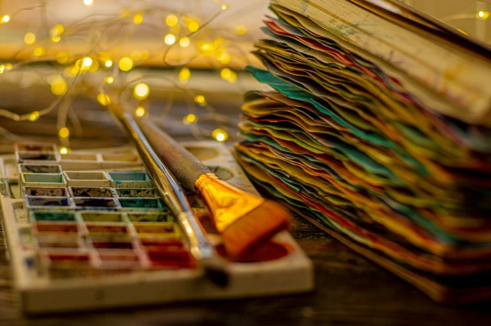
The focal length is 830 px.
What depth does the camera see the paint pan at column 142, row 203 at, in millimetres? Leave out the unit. 348
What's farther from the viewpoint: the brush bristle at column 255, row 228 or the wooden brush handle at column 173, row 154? wooden brush handle
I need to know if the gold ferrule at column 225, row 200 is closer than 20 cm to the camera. No.
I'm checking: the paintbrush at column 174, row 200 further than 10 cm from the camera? Yes.
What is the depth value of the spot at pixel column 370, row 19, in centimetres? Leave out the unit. 33.1
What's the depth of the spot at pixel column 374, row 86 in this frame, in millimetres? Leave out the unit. 312
